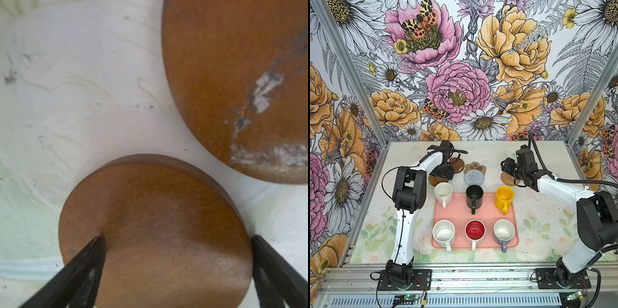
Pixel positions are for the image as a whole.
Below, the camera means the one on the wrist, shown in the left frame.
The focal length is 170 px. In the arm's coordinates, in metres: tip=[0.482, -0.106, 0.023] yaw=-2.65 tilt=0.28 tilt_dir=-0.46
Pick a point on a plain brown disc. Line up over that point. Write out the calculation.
Plain brown disc: at (156, 226)
Where the gripper would land: (176, 248)
Offset right in the image ≈ -0.009 m
Offset up in the image ≈ 0.015 m
Image right, in the arm's axes = (cos(yaw), sin(yaw)) = (cos(-2.65), sin(-2.65)) = (-0.882, -0.472)
Image up, in the arm's axes = (-sin(yaw), cos(yaw)) = (0.472, -0.882)
Move = offset right × image right + offset up × image up = -0.009 × (-0.882, -0.472) + 0.015 × (0.472, -0.882) = (0.015, -0.009) m
Goal = tip + move = (0.482, -0.106) + (0.015, -0.009) = (0.497, -0.115) m
Length of the move = √(0.015² + (-0.009)²) = 0.017 m
Lined up before the move (within 0.02 m)? 0.017 < 0.02, so yes
